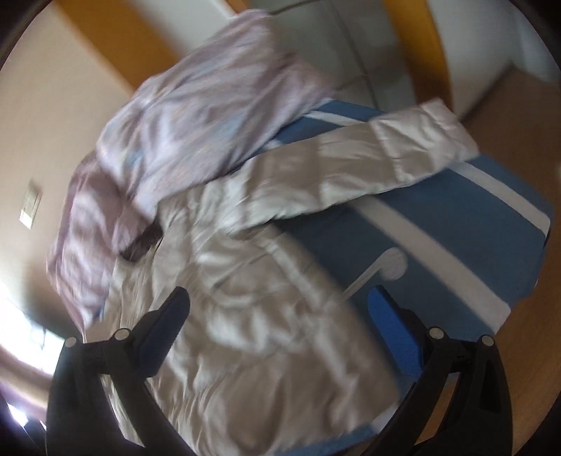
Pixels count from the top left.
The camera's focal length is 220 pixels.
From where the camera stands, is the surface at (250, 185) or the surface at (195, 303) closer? The surface at (195, 303)
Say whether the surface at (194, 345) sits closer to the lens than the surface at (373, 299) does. No
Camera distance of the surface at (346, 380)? 11.8 centimeters
